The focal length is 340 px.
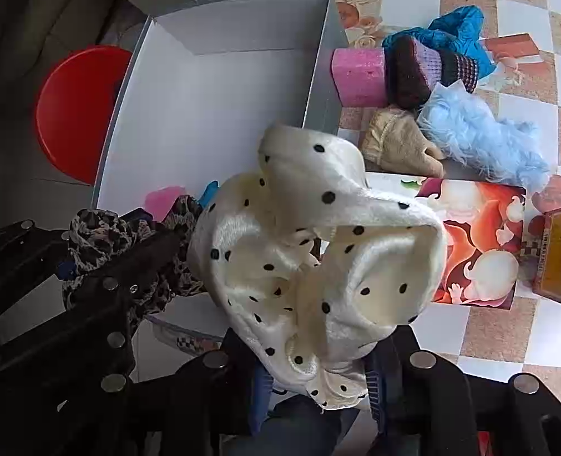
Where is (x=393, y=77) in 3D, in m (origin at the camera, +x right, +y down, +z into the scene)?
(0.093, -0.126, 0.255)

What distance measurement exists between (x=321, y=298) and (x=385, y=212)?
2.5 cm

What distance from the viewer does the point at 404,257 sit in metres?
0.075

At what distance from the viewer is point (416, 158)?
0.780ft

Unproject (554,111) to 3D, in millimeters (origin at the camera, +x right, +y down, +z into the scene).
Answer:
(264, -112, 240)

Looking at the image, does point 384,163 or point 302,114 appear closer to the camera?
point 384,163

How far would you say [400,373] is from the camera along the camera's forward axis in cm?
7.5

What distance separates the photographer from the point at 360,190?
74mm

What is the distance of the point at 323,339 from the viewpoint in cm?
8.3

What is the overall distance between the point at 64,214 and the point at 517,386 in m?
1.625

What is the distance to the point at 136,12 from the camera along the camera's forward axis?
123.6 cm

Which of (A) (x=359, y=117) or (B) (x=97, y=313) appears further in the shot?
(A) (x=359, y=117)

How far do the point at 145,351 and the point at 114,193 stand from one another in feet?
3.138

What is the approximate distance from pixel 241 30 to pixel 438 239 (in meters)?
0.335

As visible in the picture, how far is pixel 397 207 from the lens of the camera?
0.240ft

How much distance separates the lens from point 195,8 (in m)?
0.284

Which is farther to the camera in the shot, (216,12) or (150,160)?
(150,160)

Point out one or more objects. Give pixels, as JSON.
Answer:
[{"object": "cream polka-dot scrunchie", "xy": [317, 261]}]
